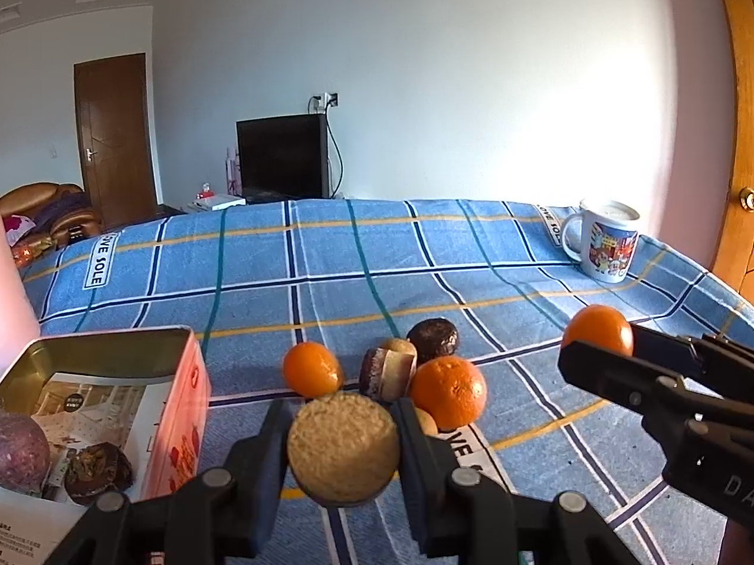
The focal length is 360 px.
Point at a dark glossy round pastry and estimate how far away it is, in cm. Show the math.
Pixel: (435, 338)
Edges: (413, 345), (457, 331)
Apparent span = sqrt((457 - 413)^2 + (345 - 331)^2) = 46 px
Real span ≈ 3.5 cm
Distance = focal length * real span / apparent span = 360 * 3.5 / 46 = 27.4 cm
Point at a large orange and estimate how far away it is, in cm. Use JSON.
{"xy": [448, 387], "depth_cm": 19.2}
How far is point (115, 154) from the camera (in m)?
3.30
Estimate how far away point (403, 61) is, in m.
1.20
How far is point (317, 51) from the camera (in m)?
1.47
